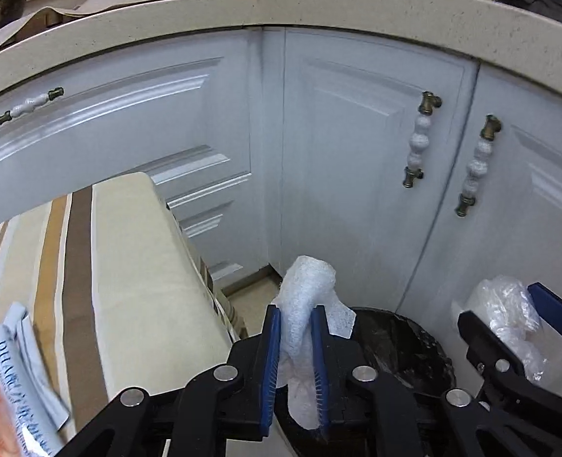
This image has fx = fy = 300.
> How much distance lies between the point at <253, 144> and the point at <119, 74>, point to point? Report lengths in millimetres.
318
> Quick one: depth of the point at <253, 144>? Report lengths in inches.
24.5
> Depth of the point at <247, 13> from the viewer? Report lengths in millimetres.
426
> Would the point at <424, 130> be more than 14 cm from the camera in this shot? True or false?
true
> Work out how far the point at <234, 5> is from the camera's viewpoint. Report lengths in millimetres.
404
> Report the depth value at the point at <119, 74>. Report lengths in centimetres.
38.2
